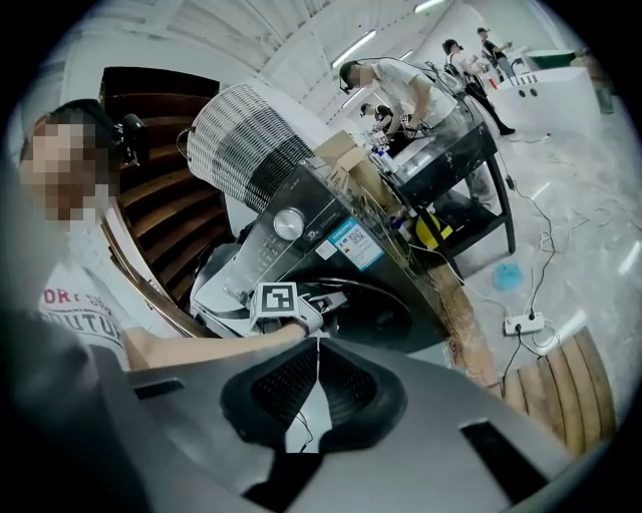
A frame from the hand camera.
Query: What's the camera's distance to the spot at 286,172 in inches? Digits only.
Result: 16.9
Query: Depth of the spot at 307,228 from the viewer in inches? Digits only.
Result: 11.9
Query: How far apart are the spot at 425,353 and the spot at 286,172 in real space, point to point in inches? Digits only.
Result: 35.1
Query: How far does the spot at 412,236 lie from the point of view of this shot in inches? Digits only.
Result: 39.9
Query: Using depth, how far is the spot at 183,227 from the spot at 246,197 in inches? Digits only.
Result: 55.2
Query: What's the distance to the spot at 246,197 from the camera position in inches? Digits only.
Result: 19.1
